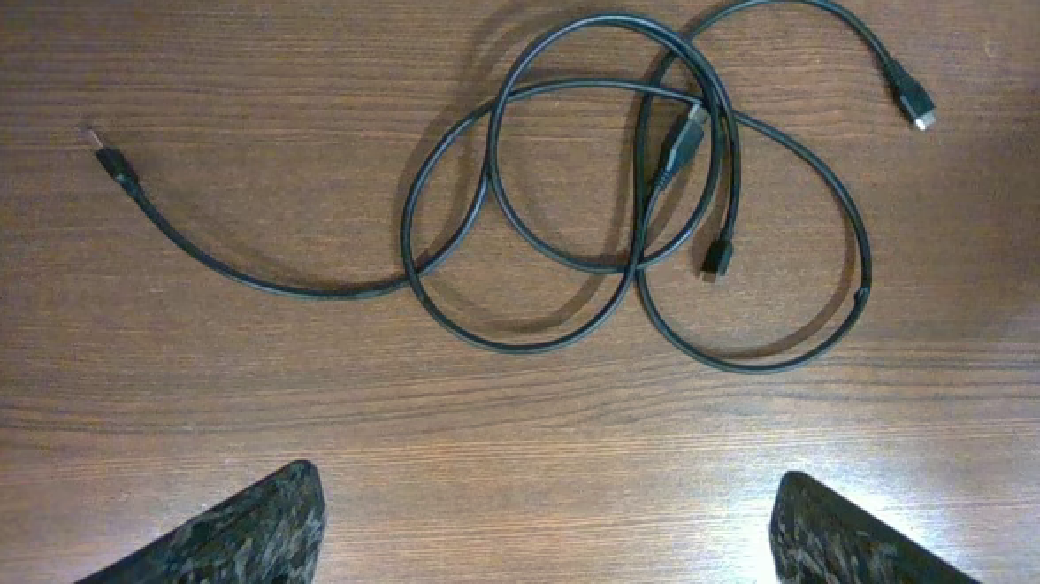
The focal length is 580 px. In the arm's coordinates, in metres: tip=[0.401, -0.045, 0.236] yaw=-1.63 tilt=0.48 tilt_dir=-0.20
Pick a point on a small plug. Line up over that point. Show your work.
Small plug: pixel (915, 101)
Spot straight below the gripper: (527, 357)
Gap right in the image ≈ 0.236 m
Gap up in the image ≈ 0.159 m
Image right, in the arm's axes = (cos(yaw), sin(yaw)) = (cos(-1.63), sin(-1.63)) = (-0.059, -0.998)
Image up, in the arm's axes = (-sin(yaw), cos(yaw)) = (0.998, -0.059)
Move = gap right · image right + gap up · image up = 0.236 · (-0.059, -0.998) + 0.159 · (0.998, -0.059) = (0.145, -0.245) m
Goal = tip + move = (0.401, -0.045) + (0.145, -0.245) = (0.546, -0.290) m
Length of the move = √(0.145² + (-0.245)²) = 0.285 m
Lined up already (within 0.02 m)? 0.285 ≥ 0.02, so no
